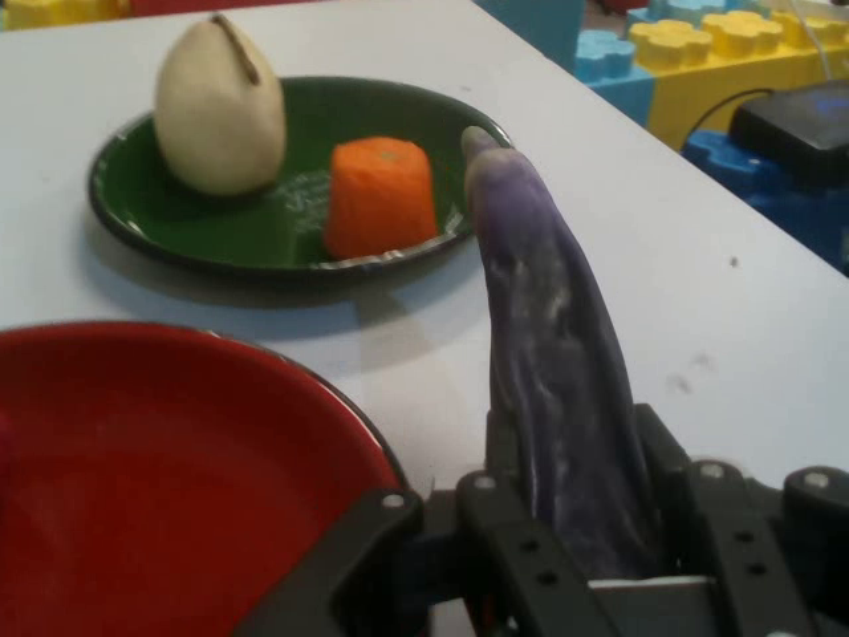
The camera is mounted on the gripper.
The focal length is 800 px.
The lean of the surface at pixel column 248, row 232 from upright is 88 degrees.
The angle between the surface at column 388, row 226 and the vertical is 17 degrees.
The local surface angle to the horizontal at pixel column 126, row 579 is 3 degrees.
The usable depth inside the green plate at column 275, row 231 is 3.0 centimeters.
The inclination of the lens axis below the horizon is 37 degrees.
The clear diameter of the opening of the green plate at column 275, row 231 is 21.1 centimeters.
